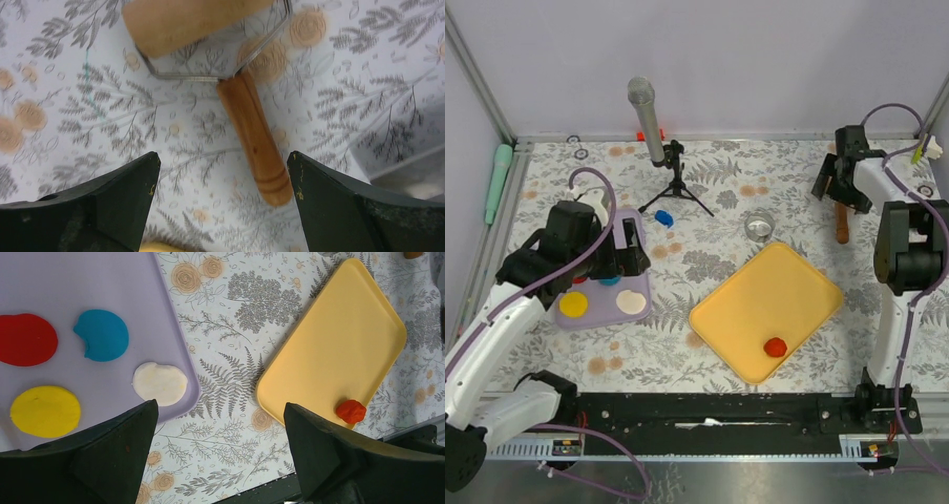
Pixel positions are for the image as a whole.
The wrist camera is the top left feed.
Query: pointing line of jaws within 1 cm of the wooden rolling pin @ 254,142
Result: No.
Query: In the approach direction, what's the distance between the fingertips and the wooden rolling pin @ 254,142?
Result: Around 23 mm forward.
